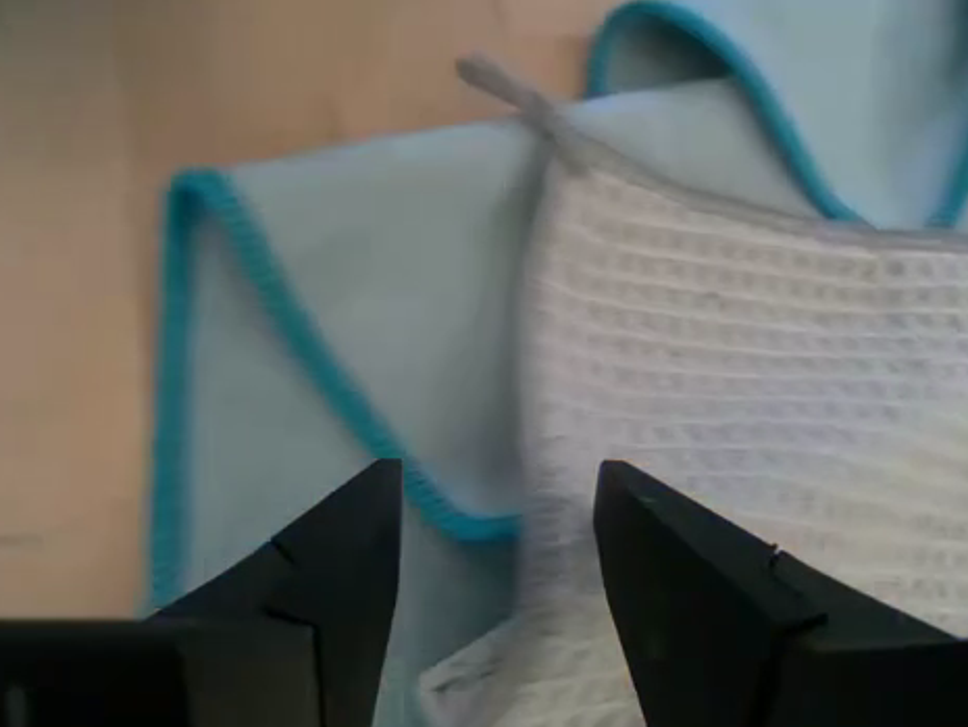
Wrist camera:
Prompt: L/R offset to the waffle towel located at (771, 388) from the tips? Use inches.
Response: right 2.6 inches

Prompt: How far forward until the jaws are level with the waffle towel located at (771, 388)? Use inches.
Response: about 2.0 inches

